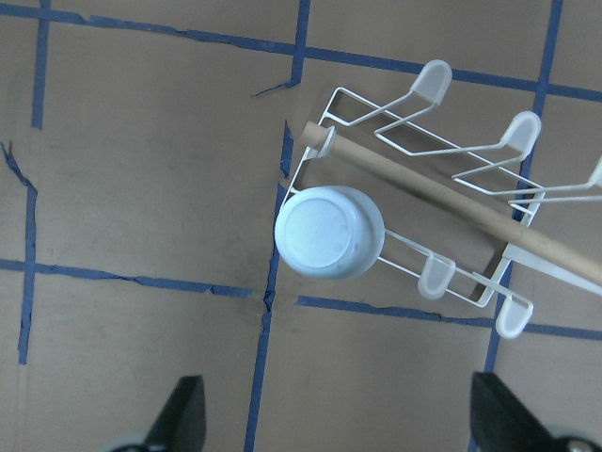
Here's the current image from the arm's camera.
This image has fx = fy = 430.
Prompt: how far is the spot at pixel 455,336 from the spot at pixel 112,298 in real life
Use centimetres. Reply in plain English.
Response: The 3D distance between the spot at pixel 112,298 and the spot at pixel 455,336 comes to 35.0 centimetres.

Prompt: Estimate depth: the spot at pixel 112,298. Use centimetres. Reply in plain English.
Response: In this image, the depth of the spot at pixel 112,298 is roughly 43.3 centimetres.

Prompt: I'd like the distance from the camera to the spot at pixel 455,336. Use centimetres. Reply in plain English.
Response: The spot at pixel 455,336 has a depth from the camera of 44.9 centimetres.

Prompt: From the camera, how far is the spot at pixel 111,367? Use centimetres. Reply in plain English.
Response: Seen from the camera, the spot at pixel 111,367 lies at a depth of 44.3 centimetres.

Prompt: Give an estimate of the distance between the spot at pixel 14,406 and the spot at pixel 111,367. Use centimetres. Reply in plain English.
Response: Measured point to point, the spot at pixel 14,406 and the spot at pixel 111,367 are 11.1 centimetres apart.

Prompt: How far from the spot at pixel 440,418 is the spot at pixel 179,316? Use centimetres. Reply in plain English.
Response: Between the spot at pixel 179,316 and the spot at pixel 440,418, the distance is 29.4 centimetres.

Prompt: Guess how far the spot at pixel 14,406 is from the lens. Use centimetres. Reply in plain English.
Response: The spot at pixel 14,406 appears at a camera distance of 44.5 centimetres.

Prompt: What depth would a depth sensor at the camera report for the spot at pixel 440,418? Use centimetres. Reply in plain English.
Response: Seen from the camera, the spot at pixel 440,418 lies at a depth of 46.0 centimetres.

